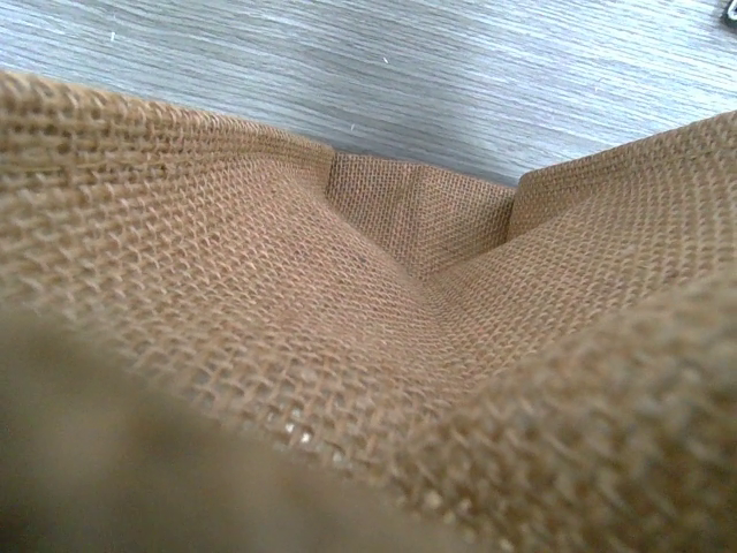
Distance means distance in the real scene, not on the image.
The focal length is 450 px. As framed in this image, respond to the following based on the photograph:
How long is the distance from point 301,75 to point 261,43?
25 mm

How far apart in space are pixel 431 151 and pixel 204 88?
0.118 metres

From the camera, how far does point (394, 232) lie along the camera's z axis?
0.206m

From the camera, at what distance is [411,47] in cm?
22.0

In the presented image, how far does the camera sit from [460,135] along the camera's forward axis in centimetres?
22.6

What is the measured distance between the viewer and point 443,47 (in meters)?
0.219

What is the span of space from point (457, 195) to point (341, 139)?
0.213 feet

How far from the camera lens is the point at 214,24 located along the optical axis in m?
0.220

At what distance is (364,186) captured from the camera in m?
0.213

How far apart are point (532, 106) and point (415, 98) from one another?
0.058 meters

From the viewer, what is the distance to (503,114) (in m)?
0.224

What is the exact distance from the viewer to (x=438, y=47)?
219mm

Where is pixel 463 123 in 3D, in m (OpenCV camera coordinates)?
(0.050, -0.079, 0.225)

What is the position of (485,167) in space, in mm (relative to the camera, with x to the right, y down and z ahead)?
(62, -57, 228)

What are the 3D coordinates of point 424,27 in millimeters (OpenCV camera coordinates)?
(30, -124, 218)

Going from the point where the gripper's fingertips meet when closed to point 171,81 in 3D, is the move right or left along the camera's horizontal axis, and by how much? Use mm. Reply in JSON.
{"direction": "left", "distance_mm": 94}

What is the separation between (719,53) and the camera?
0.217 m

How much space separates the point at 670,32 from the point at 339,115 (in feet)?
0.541

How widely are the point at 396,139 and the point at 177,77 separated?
114 mm

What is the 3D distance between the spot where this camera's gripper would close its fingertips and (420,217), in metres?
0.081

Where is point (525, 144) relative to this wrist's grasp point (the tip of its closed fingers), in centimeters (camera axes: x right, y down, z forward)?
(8.4, -8.6, 7.6)
